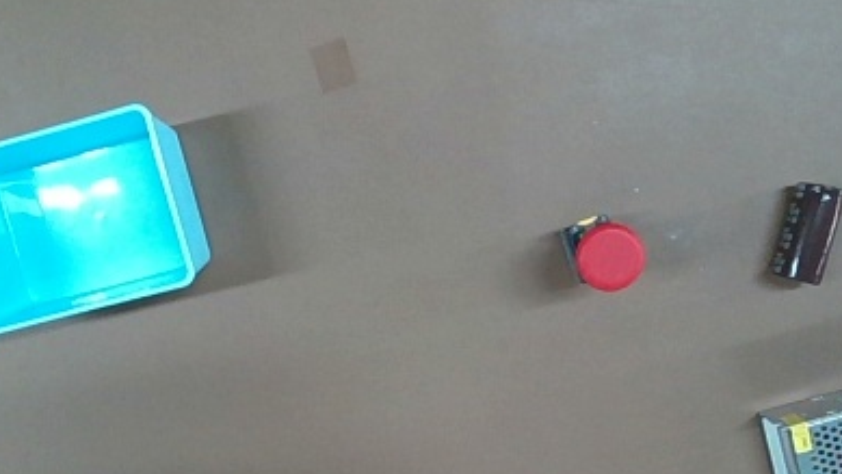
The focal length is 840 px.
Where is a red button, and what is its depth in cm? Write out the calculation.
Pixel: (609, 256)
Opposite edges: (574, 257), (643, 257)
Apparent size = 643 − 574 = 69 px
True size ≈ 3.8 cm
Depth = focal length × true size / apparent size = 840 × 3.8 / 69 = 46.3 cm
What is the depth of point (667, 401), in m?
0.56
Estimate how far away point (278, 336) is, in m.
0.56
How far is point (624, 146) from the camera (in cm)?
53.9
